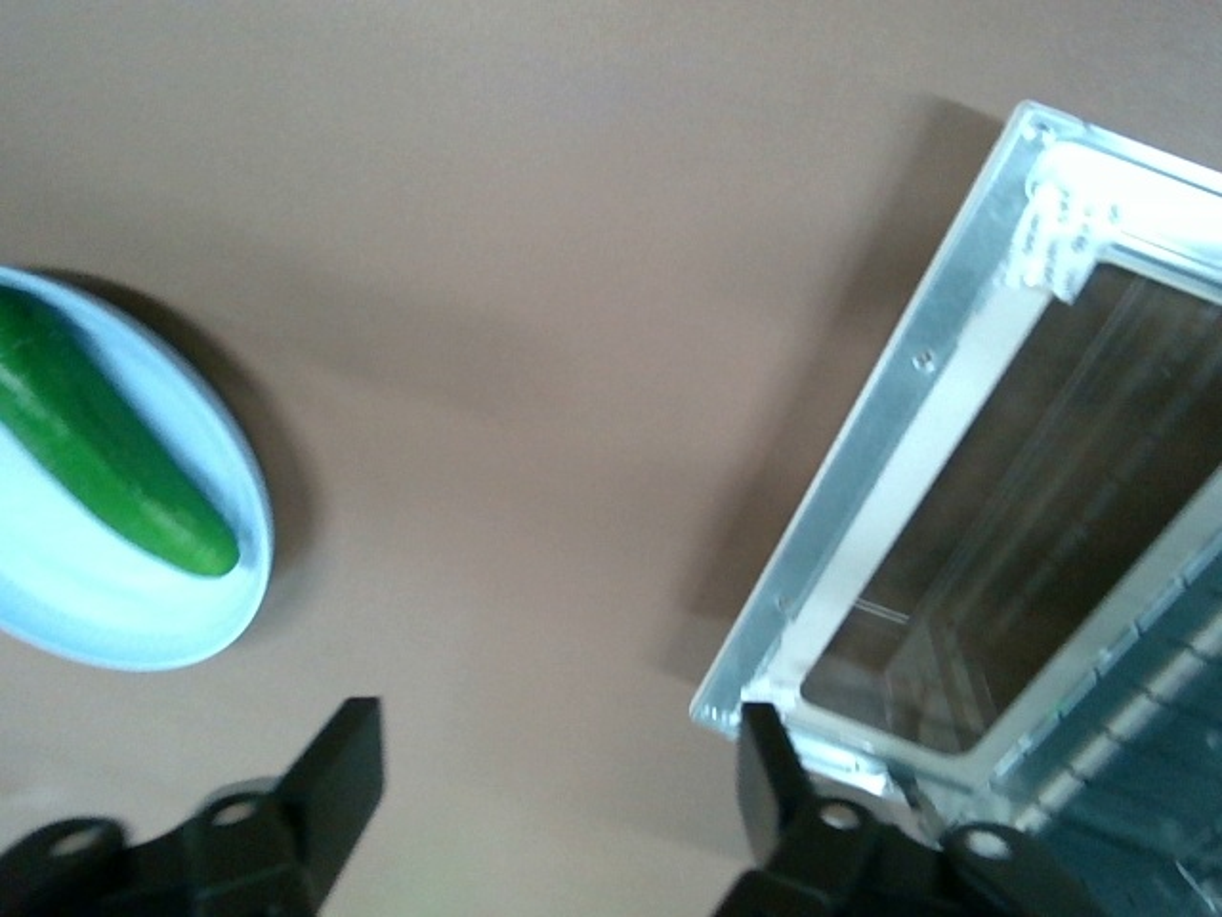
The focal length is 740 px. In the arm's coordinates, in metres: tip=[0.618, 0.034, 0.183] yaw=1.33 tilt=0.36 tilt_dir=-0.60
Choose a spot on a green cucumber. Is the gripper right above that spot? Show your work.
Green cucumber: pixel (62, 405)
Going straight down, the gripper lands at: (653, 389)
Error right in the picture ≈ -0.260 m
Error up in the picture ≈ 0.000 m
Picture right, in the arm's axes = (cos(yaw), sin(yaw)) = (cos(1.33), sin(1.33)) = (0.238, 0.971)
Picture up, in the arm's axes = (-sin(yaw), cos(yaw)) = (-0.971, 0.238)
Move = error right × picture right + error up × picture up = -0.260 × (0.238, 0.971) + 0.000 × (-0.971, 0.238) = (-0.062, -0.252) m
Goal = tip + move = (0.618, 0.034) + (-0.062, -0.252) = (0.556, -0.218) m
Distance to move = √((-0.062)² + (-0.252)²) = 0.260 m
Lined up (within 0.02 m)? 0.260 ≥ 0.02, so no
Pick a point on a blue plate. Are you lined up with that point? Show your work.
Blue plate: pixel (86, 593)
Going straight down, the gripper lands at: (653, 389)
Error right in the picture ≈ -0.322 m
Error up in the picture ≈ -0.128 m
Picture right, in the arm's axes = (cos(yaw), sin(yaw)) = (cos(1.33), sin(1.33)) = (0.238, 0.971)
Picture up, in the arm's axes = (-sin(yaw), cos(yaw)) = (-0.971, 0.238)
Move = error right × picture right + error up × picture up = -0.322 × (0.238, 0.971) + (-0.128) × (-0.971, 0.238) = (0.048, -0.343) m
Goal = tip + move = (0.618, 0.034) + (0.048, -0.343) = (0.666, -0.309) m
Distance to move = √(0.048² + (-0.343)²) = 0.346 m
Lined up (within 0.02 m)? 0.346 ≥ 0.02, so no
